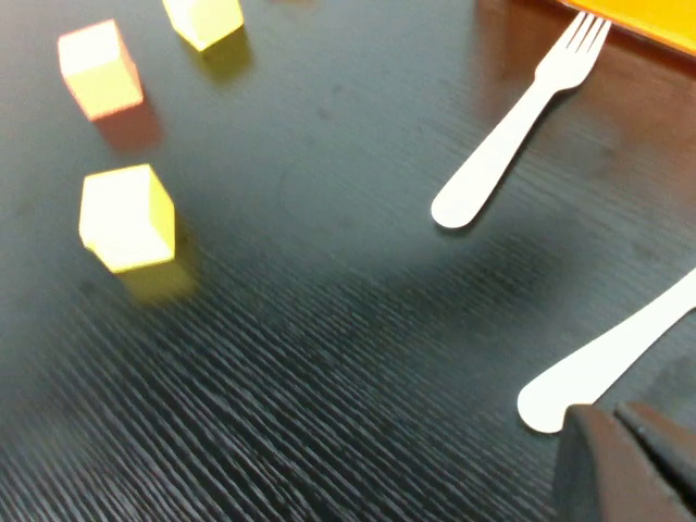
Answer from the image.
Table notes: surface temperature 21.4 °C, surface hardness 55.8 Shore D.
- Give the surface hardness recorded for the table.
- The table's recorded surface hardness is 55.8 Shore D.
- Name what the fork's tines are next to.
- The edge of an orange object
- Depth of the fork near x=511, y=141 from the viewer?
- 0.359 metres
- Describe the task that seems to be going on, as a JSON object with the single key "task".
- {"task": "handling small objects on a tabletop with a gripper"}
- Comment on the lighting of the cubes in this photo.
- The cubes are brightly lit, with some faces washed out almost to white.
